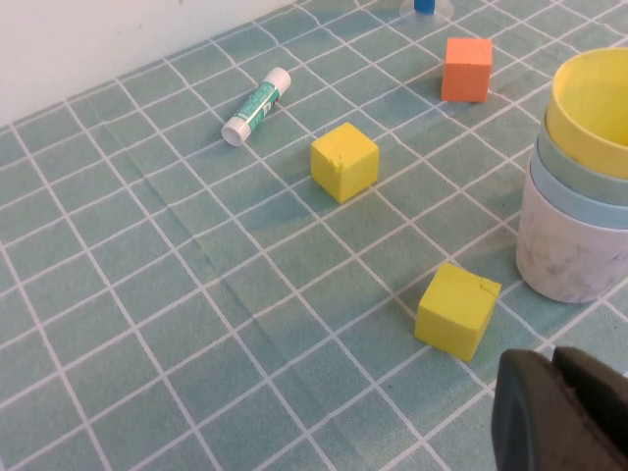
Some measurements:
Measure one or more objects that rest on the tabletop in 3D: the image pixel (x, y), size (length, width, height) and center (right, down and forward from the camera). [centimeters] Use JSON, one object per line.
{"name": "yellow cube", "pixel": [454, 312], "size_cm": [3.6, 3.6, 3.6], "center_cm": [8.3, 4.7, 34.5]}
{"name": "yellow cube", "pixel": [344, 161], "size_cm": [3.8, 3.5, 3.9], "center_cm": [2.2, -4.8, 42.9]}

